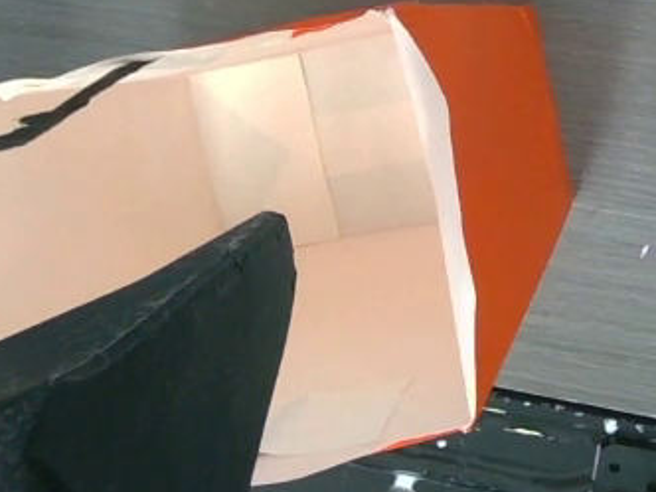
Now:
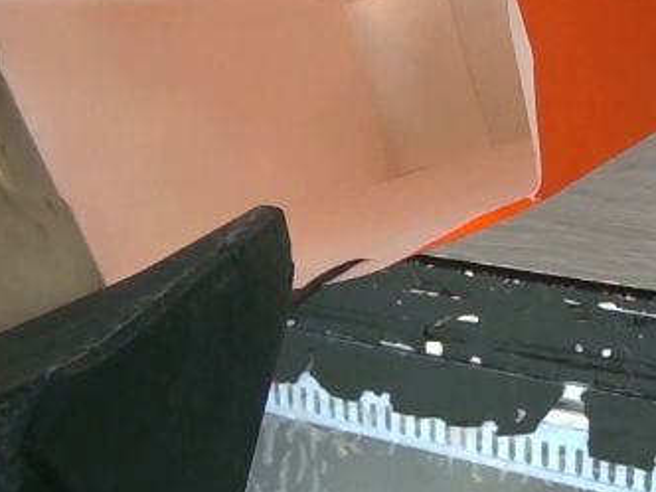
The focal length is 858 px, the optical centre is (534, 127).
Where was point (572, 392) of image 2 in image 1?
[403, 481]
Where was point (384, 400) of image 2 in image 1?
hidden
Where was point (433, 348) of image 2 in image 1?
hidden
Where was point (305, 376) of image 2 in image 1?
hidden
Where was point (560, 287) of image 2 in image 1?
hidden
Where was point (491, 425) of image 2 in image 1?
out of view
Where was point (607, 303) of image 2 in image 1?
hidden
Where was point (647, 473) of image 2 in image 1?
out of view
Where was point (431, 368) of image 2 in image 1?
hidden
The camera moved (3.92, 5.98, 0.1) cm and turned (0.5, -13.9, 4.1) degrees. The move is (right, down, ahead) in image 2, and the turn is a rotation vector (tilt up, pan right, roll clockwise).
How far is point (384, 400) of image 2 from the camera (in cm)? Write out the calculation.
Same point in image 1: hidden, so can't triangulate
Estimated depth ≈ 56.3 cm
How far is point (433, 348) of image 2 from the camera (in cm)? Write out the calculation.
Same point in image 1: hidden, so can't triangulate
Estimated depth ≈ 54.4 cm
